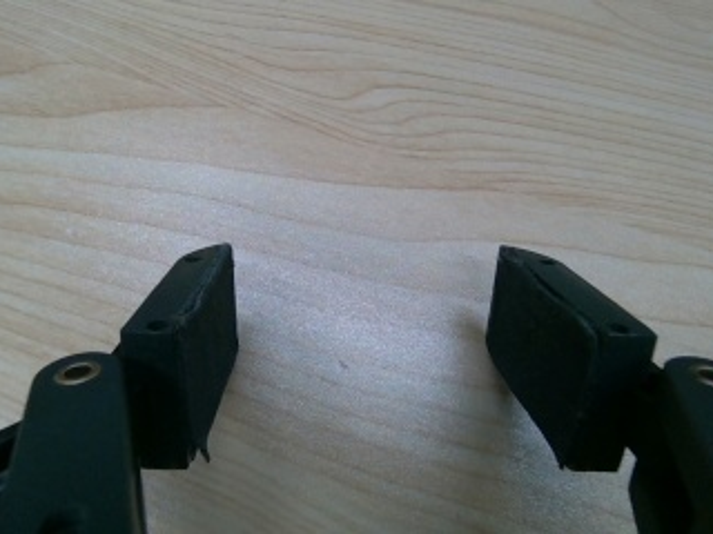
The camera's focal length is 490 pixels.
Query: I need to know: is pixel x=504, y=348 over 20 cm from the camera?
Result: No
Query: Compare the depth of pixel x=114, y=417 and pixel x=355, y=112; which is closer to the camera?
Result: Pixel x=114, y=417
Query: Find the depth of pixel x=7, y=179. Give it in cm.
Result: ~12.3 cm
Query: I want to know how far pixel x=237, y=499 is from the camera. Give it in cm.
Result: ~9.0 cm
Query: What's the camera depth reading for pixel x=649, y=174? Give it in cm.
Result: ~13.6 cm
